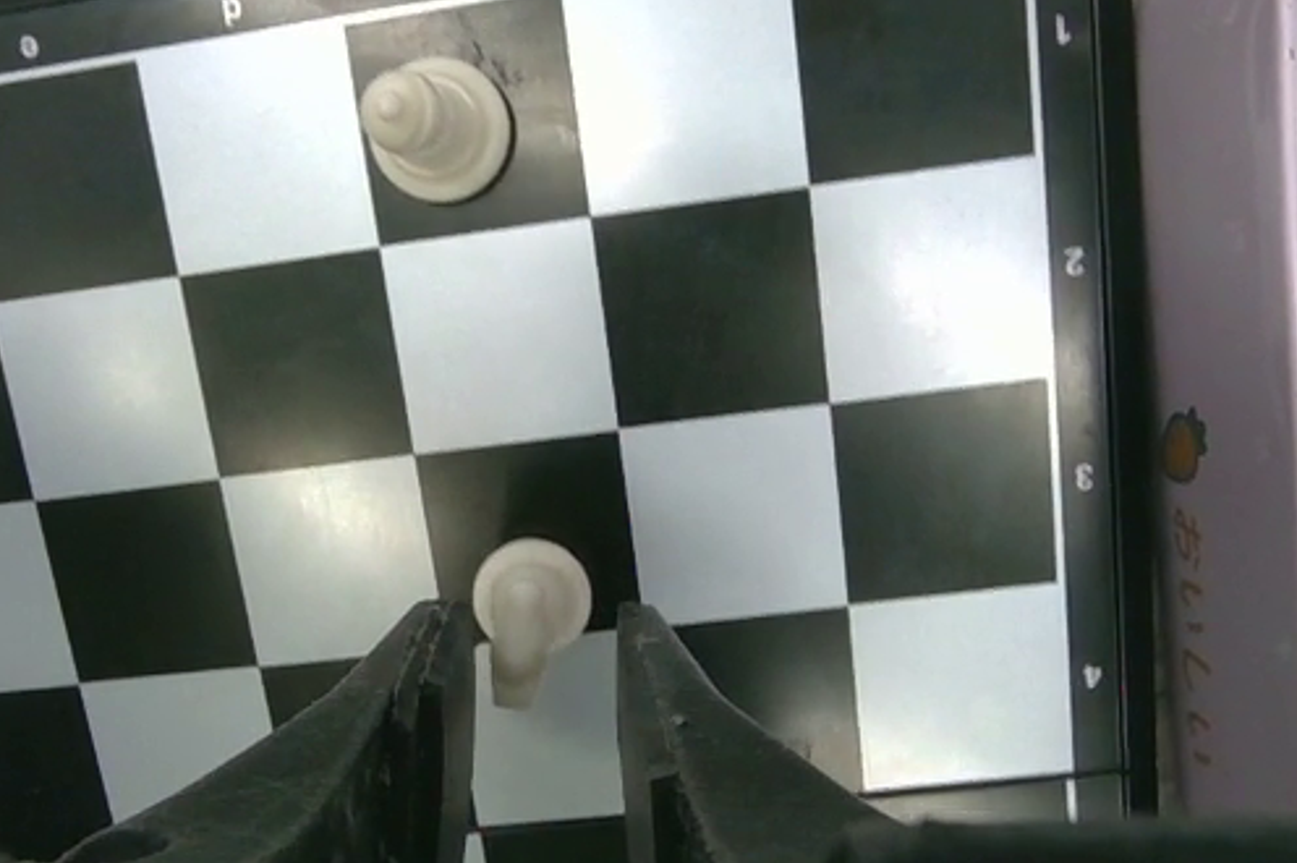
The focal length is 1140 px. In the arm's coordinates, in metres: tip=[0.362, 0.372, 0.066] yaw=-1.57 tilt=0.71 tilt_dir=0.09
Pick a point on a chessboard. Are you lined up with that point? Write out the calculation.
Chessboard: pixel (9, 396)
Spot straight below the gripper: (560, 581)
Offset right in the image ≈ -0.088 m
Offset up in the image ≈ 0.028 m
Image right, in the arm's axes = (cos(yaw), sin(yaw)) = (cos(-1.57), sin(-1.57)) = (0.001, -1.000)
Image up, in the arm's axes = (-sin(yaw), cos(yaw)) = (1.000, 0.001)
Move = offset right × image right + offset up × image up = -0.088 × (0.001, -1.000) + 0.028 × (1.000, 0.001) = (0.028, 0.088) m
New position = tip + move = (0.362, 0.372) + (0.028, 0.088) = (0.390, 0.460) m
Distance to move = √(0.028² + 0.088²) = 0.092 m
Lined up (within 0.02 m)? 0.092 ≥ 0.02, so no
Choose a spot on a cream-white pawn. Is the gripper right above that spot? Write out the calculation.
Cream-white pawn: pixel (432, 103)
Spot straight below the gripper: (560, 581)
Offset right in the image ≈ -0.015 m
Offset up in the image ≈ 0.068 m
Image right, in the arm's axes = (cos(yaw), sin(yaw)) = (cos(-1.57), sin(-1.57)) = (0.001, -1.000)
Image up, in the arm's axes = (-sin(yaw), cos(yaw)) = (1.000, 0.001)
Move = offset right × image right + offset up × image up = -0.015 × (0.001, -1.000) + 0.068 × (1.000, 0.001) = (0.068, 0.015) m
New position = tip + move = (0.362, 0.372) + (0.068, 0.015) = (0.430, 0.387) m
Distance to move = √(0.068² + 0.015²) = 0.070 m
Lined up (within 0.02 m)? 0.070 ≥ 0.02, so no
